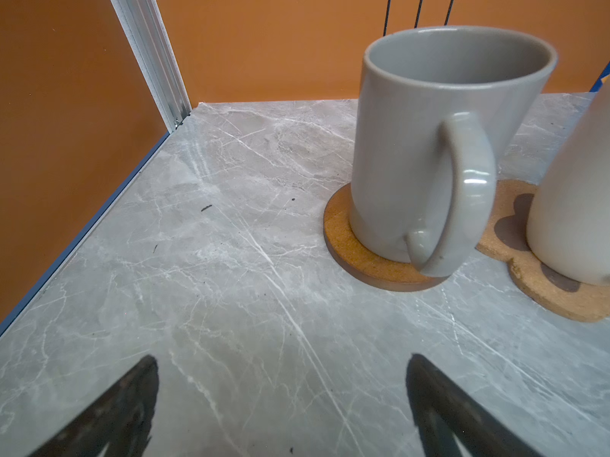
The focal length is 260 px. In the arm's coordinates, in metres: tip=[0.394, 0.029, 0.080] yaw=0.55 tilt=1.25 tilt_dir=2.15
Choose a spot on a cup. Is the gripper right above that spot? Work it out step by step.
Cup: at (461, 115)
Going straight down, the gripper lands at: (291, 414)
Gap right in the image ≈ 0.078 m
Gap up in the image ≈ 0.070 m
Image right, in the arm's axes = (cos(yaw), sin(yaw)) = (cos(0.55), sin(0.55)) = (0.853, 0.523)
Image up, in the arm's axes = (-sin(yaw), cos(yaw)) = (-0.523, 0.853)
Move = gap right · image right + gap up · image up = 0.078 · (0.853, 0.523) + 0.070 · (-0.523, 0.853) = (0.030, 0.101) m
Target = tip + move = (0.394, 0.029) + (0.030, 0.101) = (0.424, 0.130) m
Length of the move = √(0.030² + 0.101²) = 0.105 m
Lined up (within 0.02 m)? 0.105 ≥ 0.02, so no
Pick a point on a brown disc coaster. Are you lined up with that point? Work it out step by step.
Brown disc coaster: at (389, 275)
Going straight down, the gripper lands at: (291, 414)
Gap right in the image ≈ 0.073 m
Gap up in the image ≈ 0.071 m
Image right, in the arm's axes = (cos(yaw), sin(yaw)) = (cos(0.55), sin(0.55)) = (0.853, 0.523)
Image up, in the arm's axes = (-sin(yaw), cos(yaw)) = (-0.523, 0.853)
Move = gap right · image right + gap up · image up = 0.073 · (0.853, 0.523) + 0.071 · (-0.523, 0.853) = (0.025, 0.099) m
Target = tip + move = (0.394, 0.029) + (0.025, 0.099) = (0.419, 0.128) m
Length of the move = √(0.025² + 0.099²) = 0.102 m
Lined up (within 0.02 m)? 0.102 ≥ 0.02, so no
